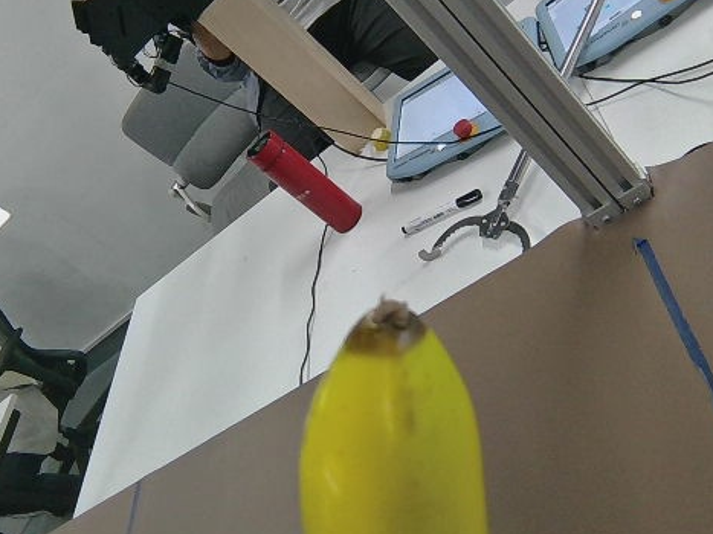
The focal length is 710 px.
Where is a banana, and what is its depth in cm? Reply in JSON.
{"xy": [393, 504], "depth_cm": 13.0}
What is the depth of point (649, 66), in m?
0.932
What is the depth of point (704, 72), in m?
0.855
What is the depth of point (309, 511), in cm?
14.0
